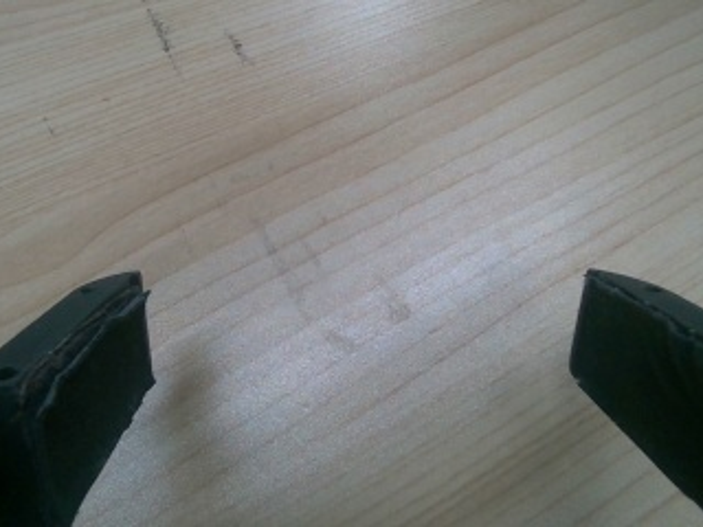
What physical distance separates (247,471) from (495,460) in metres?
0.054

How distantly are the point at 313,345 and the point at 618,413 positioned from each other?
2.43 inches

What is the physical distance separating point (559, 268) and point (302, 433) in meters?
0.077

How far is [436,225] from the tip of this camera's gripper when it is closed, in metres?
0.032

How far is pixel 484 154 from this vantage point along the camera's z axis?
0.459ft

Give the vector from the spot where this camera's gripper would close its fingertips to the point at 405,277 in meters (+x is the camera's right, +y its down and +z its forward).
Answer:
(0.014, -0.003, 0.009)

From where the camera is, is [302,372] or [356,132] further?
[356,132]

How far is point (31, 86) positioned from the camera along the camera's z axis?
140 mm

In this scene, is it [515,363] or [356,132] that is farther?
[356,132]

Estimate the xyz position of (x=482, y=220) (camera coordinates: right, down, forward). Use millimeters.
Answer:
(35, -11, 131)

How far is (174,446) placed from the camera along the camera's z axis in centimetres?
10.2

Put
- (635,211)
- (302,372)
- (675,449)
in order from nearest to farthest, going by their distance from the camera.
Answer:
(675,449)
(302,372)
(635,211)

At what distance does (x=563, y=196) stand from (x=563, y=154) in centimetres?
1.4

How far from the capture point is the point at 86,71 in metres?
0.144

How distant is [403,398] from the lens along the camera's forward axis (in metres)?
0.110

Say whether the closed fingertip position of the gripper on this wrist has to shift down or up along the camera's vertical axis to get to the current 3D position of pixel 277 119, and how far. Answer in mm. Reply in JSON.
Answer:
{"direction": "up", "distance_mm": 49}

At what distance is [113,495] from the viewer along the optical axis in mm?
97

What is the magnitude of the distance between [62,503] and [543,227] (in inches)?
4.79

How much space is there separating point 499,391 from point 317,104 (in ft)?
0.311

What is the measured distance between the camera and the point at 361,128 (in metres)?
0.141

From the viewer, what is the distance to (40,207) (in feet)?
0.403

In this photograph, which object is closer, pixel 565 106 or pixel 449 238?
pixel 449 238

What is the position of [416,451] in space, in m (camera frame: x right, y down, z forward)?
(0.014, 0.041, 0.106)

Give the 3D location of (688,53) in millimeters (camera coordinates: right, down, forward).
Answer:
(107, -67, 161)

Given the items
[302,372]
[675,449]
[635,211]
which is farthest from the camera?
[635,211]

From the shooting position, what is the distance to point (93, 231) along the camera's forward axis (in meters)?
0.121

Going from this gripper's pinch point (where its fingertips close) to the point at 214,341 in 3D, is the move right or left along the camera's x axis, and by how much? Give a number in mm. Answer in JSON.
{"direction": "left", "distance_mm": 33}
